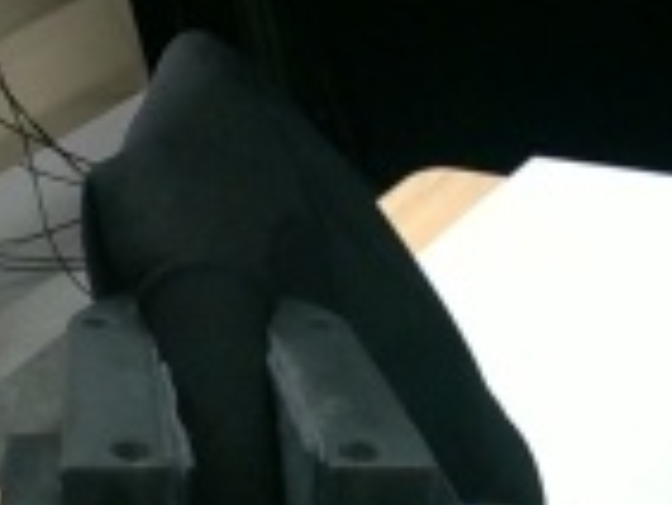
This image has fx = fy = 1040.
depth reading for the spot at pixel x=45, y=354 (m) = 1.9
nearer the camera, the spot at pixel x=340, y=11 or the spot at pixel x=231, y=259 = spot at pixel x=231, y=259
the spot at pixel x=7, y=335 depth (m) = 2.0
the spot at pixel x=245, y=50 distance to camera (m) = 1.6
